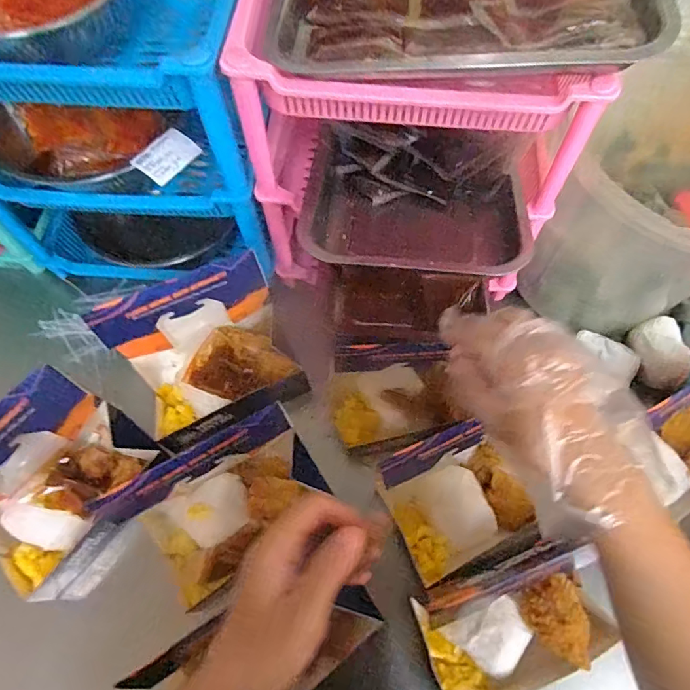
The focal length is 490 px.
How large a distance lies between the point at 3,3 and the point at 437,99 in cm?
36.2

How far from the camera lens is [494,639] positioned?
433 mm

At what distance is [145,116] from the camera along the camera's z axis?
571 millimetres

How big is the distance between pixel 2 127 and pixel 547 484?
2.044ft

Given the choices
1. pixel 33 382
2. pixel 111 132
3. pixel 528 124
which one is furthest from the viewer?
pixel 111 132

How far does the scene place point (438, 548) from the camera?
47.6cm

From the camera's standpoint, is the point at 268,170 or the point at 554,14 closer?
the point at 554,14

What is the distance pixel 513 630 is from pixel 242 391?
1.181 feet

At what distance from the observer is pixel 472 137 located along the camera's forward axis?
1.652ft

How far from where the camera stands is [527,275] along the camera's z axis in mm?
579

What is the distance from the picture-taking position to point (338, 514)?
296 millimetres

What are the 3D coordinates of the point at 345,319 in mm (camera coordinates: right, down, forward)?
(3, -28, 557)

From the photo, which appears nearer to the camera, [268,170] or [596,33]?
[596,33]

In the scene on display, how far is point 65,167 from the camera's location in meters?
0.56

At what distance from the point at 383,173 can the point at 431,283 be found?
13.0cm

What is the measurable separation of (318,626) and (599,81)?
0.42 meters

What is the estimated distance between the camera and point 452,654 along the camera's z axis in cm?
45.5

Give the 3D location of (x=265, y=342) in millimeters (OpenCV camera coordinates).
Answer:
(-88, -2, 564)

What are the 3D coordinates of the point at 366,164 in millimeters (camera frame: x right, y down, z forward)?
(25, -189, 514)

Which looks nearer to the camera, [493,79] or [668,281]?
[493,79]

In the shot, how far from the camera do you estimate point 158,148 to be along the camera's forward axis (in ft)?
1.62

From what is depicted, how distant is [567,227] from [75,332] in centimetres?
59.2

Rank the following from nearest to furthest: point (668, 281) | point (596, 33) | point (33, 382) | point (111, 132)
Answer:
point (596, 33), point (33, 382), point (668, 281), point (111, 132)
